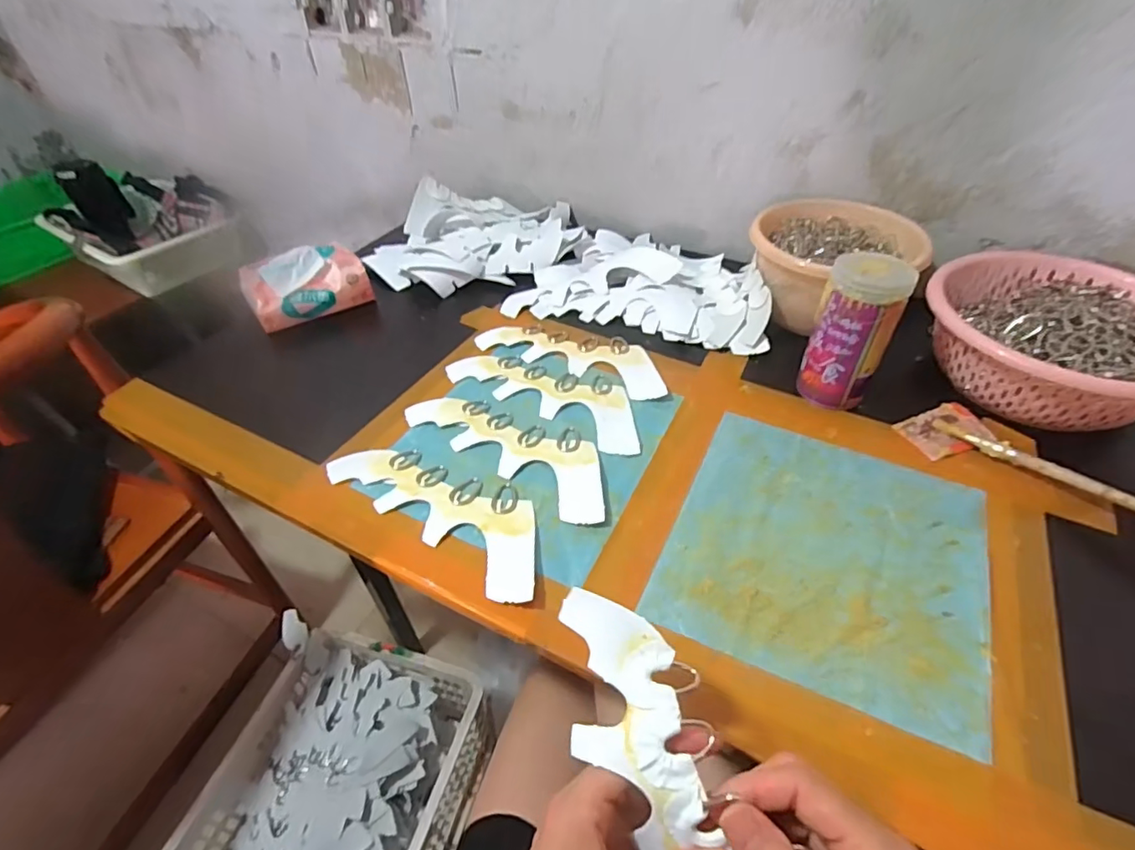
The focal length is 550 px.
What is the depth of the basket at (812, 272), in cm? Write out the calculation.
Endpoints: (754, 257), (933, 257)
Real size: about 20.5 cm
Size in the image = 933 - 754 = 179 px
Depth = focal length * real size / size in the image = 550 * 20.5 / 179 = 63.0 cm
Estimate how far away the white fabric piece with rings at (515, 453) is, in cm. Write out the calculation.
Endpoints: (417, 403), (606, 519)
Real size: about 20.6 cm
Size in the image = sqrt((606 - 417)^2 + (519 - 403)^2) = 222 px
Depth = focal length * real size / size in the image = 550 * 20.6 / 222 = 51.0 cm
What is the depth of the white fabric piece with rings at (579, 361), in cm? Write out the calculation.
Endpoints: (481, 332), (668, 394)
Real size: about 21.8 cm
Size in the image = sqrt((668 - 481)^2 + (394 - 332)^2) = 197 px
Depth = focal length * real size / size in the image = 550 * 21.8 / 197 = 60.9 cm
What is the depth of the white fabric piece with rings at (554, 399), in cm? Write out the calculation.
Endpoints: (449, 365), (641, 453)
Real size: about 21.7 cm
Size in the image = sqrt((641 - 449)^2 + (453 - 365)^2) = 211 px
Depth = focal length * real size / size in the image = 550 * 21.7 / 211 = 56.6 cm
